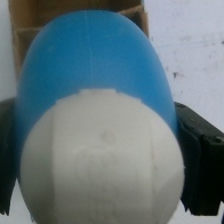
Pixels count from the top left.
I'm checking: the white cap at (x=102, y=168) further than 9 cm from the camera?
no
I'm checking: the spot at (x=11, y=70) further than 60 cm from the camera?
no
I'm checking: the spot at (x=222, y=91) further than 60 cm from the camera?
no
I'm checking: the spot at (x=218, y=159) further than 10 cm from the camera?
no
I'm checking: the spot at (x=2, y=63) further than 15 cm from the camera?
yes
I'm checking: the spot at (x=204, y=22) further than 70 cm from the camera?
no
